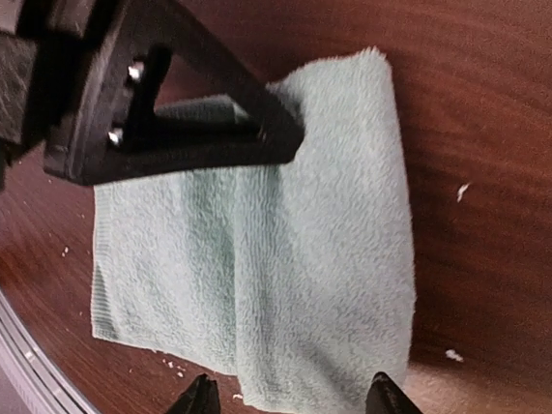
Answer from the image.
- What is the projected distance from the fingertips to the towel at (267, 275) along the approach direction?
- Along where the gripper points, the separation between its tips and the towel at (267, 275) is 40 millimeters.
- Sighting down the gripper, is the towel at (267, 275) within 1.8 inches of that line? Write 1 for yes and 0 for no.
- 1
